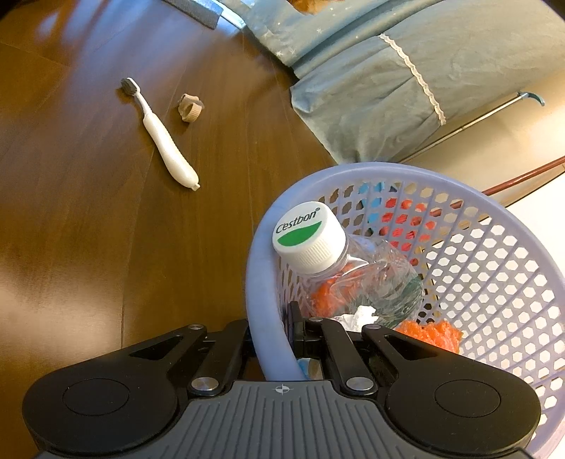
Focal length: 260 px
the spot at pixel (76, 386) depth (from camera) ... 0.045 metres
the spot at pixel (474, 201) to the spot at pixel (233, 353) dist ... 0.213 metres
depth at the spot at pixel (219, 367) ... 0.065 metres
